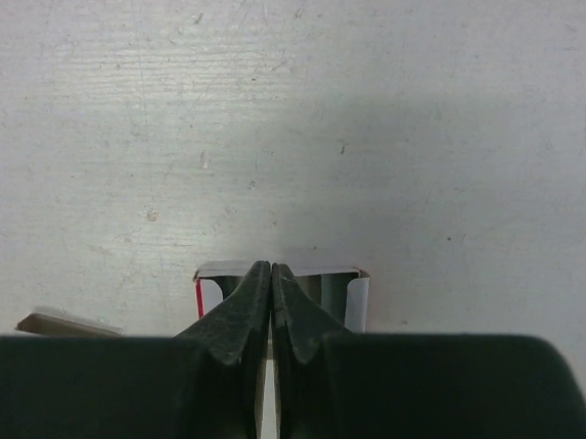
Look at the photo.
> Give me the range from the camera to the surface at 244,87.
Estimated at 15.2 cm.
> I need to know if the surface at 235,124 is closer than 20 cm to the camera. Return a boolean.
True
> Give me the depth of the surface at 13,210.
Depth: 16.1 cm.
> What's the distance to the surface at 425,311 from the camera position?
17.6 cm, roughly.
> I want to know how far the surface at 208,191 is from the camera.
16.1 cm from the camera.
